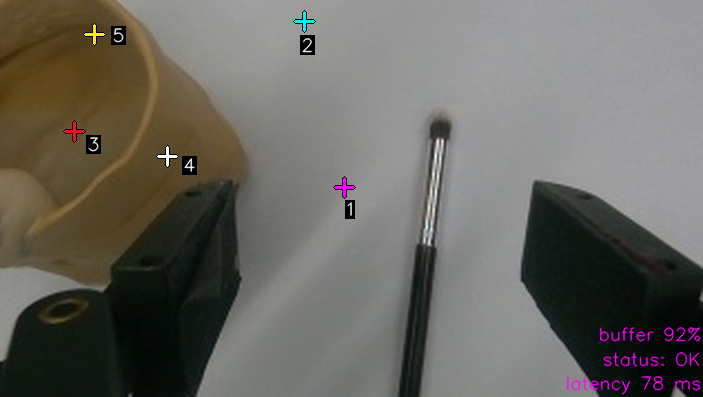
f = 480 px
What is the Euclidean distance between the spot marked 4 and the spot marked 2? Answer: 10.0 centimeters.
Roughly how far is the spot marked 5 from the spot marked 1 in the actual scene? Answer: 9.9 centimeters.
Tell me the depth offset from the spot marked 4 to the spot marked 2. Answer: 7.1 centimeters.
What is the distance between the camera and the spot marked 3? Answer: 18.2 centimeters.
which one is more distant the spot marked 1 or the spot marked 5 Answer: The spot marked 1.
